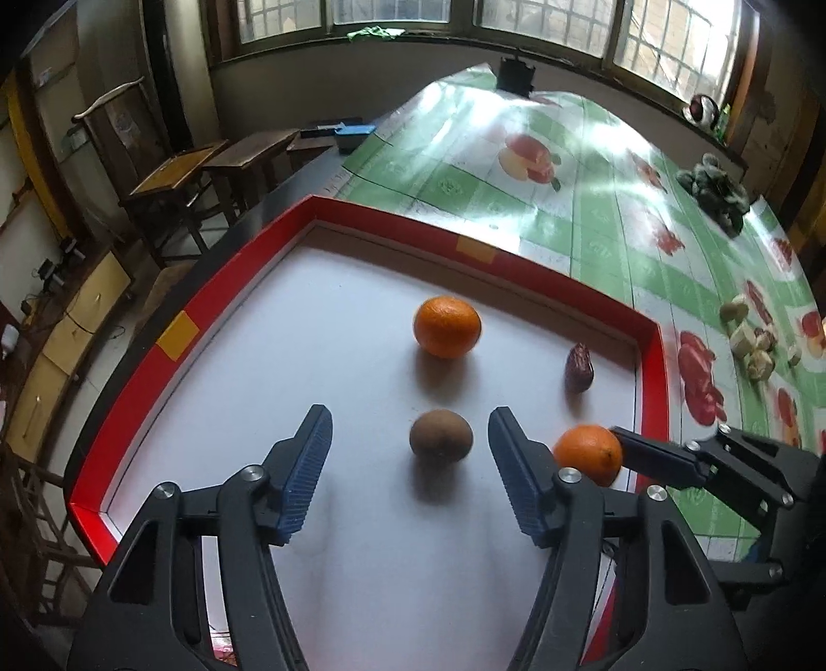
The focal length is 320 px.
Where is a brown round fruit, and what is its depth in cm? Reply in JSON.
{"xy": [440, 434], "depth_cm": 12.2}
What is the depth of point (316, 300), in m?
0.188
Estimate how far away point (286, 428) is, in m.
0.142
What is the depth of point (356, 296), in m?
0.191
